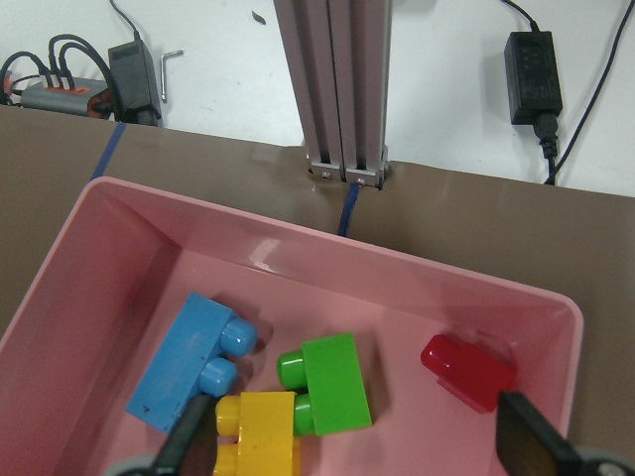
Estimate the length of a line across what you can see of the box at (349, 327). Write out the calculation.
Actual span: about 33.4 cm
Edge pixels: (10, 326), (580, 328)
Span in pixels = sqrt((580 - 10)^2 + (328 - 326)^2) = 570 px
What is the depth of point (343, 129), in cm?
33.5
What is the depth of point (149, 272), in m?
0.399
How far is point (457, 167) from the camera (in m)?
0.483
